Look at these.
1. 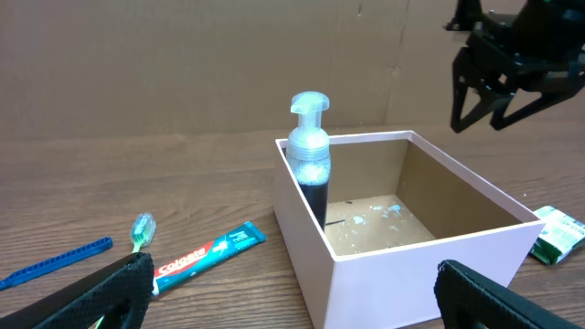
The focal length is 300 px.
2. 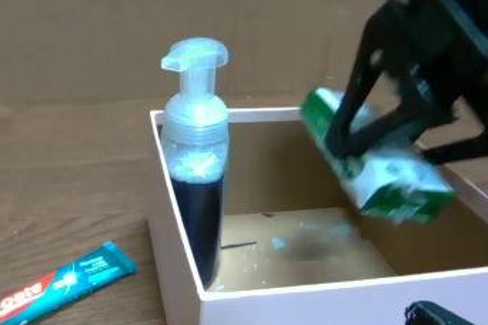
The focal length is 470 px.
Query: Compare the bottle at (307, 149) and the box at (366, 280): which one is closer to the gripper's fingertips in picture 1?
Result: The box.
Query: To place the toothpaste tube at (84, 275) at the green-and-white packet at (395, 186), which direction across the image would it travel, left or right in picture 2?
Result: Right.
